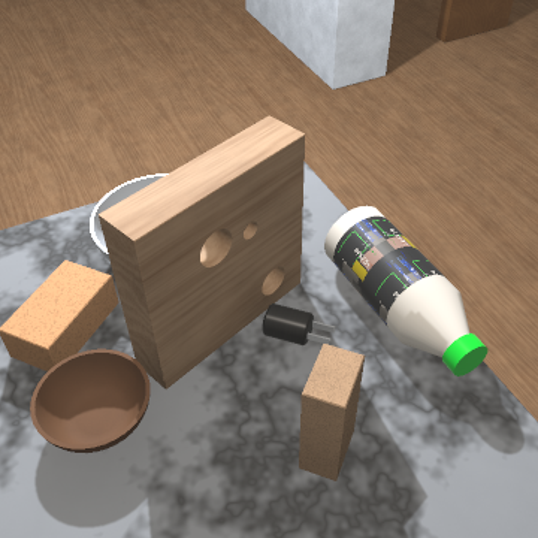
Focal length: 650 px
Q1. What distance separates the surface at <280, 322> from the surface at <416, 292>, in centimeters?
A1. 11cm

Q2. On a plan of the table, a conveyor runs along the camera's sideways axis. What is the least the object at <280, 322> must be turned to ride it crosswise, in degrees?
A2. 70°

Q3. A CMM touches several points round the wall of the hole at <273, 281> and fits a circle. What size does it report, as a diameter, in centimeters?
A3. 3cm

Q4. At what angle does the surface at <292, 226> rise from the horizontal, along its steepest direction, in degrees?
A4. 90°

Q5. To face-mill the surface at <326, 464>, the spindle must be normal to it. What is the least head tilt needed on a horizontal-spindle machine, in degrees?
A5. 0°

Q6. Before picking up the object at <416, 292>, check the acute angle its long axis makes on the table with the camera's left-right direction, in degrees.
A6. 62°

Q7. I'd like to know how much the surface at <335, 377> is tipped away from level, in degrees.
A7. 0°

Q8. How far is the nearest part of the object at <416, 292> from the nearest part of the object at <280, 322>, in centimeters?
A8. 3cm

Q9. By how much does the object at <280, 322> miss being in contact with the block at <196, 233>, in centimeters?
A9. 1cm

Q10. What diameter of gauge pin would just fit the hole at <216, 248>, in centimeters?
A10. 3cm

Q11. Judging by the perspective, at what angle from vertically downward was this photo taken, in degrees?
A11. 45°

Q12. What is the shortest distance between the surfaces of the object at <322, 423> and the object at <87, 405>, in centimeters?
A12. 11cm

